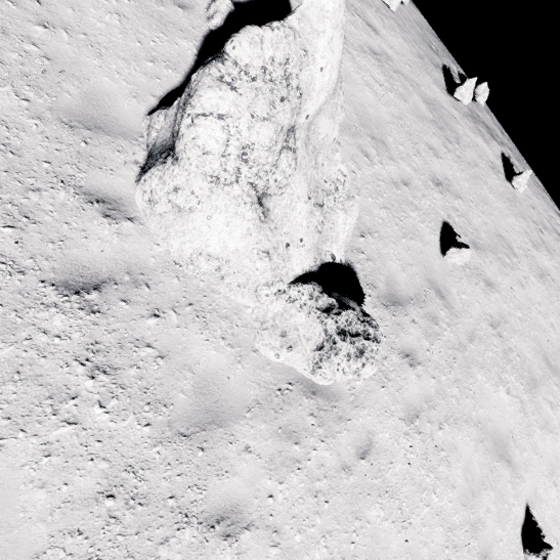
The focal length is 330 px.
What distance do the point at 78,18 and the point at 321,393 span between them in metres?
6.58

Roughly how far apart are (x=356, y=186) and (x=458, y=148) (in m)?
5.52

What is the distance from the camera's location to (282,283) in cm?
480

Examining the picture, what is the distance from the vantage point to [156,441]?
378 centimetres

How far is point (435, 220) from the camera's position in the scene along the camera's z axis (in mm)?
8332

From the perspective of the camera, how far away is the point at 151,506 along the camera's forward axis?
360cm

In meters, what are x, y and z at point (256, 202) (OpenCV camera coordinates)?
(-0.30, -1.00, 4.19)

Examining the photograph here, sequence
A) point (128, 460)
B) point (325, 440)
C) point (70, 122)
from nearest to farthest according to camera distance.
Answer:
point (128, 460), point (70, 122), point (325, 440)

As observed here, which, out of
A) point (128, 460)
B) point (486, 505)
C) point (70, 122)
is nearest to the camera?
point (128, 460)

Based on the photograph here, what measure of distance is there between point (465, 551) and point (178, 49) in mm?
10306

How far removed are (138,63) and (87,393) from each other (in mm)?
4721

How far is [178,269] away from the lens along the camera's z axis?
446 centimetres

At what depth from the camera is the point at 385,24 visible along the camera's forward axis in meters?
10.1

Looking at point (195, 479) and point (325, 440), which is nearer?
point (195, 479)

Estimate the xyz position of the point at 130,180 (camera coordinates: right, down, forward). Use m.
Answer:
(-2.01, -1.34, 4.41)

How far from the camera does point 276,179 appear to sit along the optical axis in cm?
442

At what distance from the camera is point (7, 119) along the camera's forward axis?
3.79 meters

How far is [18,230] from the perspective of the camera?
357cm

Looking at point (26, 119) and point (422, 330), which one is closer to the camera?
point (26, 119)

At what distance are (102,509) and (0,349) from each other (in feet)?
6.16

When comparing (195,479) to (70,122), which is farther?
(70,122)

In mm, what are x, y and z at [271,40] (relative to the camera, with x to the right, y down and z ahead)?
(-85, -2562, 3437)

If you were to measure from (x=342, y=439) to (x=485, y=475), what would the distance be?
13.8 feet
